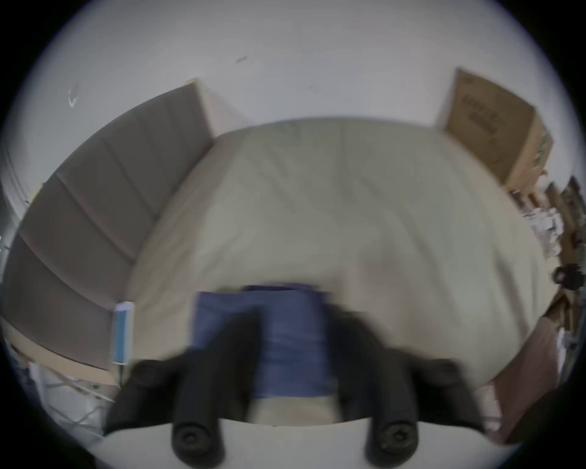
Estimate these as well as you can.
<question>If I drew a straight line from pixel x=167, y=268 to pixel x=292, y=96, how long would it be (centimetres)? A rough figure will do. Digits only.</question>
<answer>93</answer>
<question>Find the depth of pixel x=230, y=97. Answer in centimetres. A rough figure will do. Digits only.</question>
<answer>70</answer>
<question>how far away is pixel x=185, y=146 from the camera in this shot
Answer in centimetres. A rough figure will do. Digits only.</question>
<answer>58</answer>
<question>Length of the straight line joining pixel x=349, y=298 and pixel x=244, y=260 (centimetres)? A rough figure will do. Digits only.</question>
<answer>21</answer>
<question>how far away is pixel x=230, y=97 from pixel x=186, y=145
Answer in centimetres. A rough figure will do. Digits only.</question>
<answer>39</answer>
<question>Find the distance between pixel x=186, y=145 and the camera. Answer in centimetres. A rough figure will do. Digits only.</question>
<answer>59</answer>
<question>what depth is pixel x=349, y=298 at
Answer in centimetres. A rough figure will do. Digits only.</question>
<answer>27</answer>
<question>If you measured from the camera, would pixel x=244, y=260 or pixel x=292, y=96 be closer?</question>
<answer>pixel x=244, y=260</answer>
